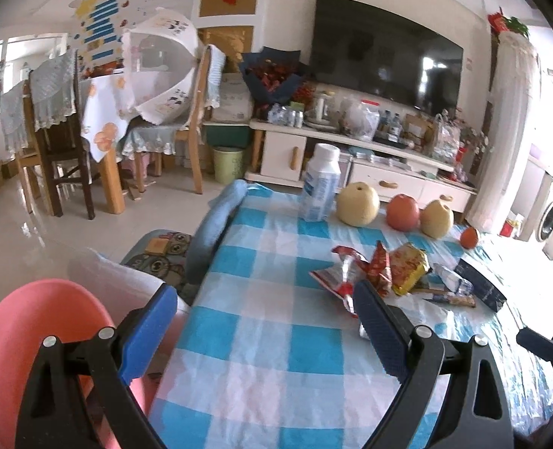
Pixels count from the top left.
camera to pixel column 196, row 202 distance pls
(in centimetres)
approx. 130.1 cm
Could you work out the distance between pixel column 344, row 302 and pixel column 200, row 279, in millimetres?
approx. 225 mm
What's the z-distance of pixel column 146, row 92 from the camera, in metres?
approx. 0.905 m
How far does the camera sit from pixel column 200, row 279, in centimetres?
approx. 34.6 cm
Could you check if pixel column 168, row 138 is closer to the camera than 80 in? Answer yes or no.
yes
